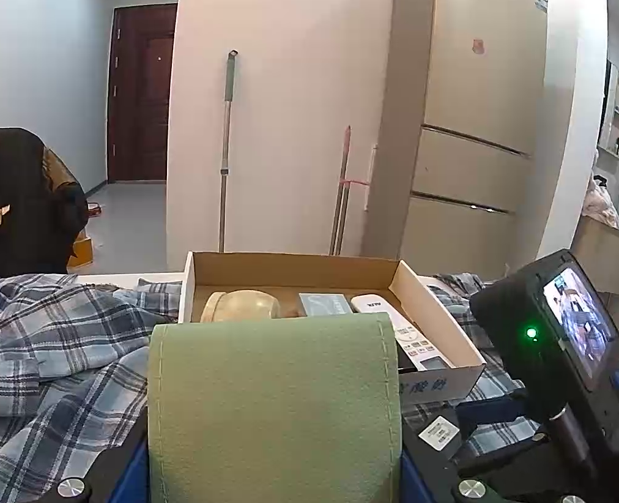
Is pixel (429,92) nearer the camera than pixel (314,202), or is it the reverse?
pixel (429,92)
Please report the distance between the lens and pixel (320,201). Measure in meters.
1.76 m
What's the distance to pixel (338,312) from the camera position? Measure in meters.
0.35 m
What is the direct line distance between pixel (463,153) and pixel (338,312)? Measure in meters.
1.15 m
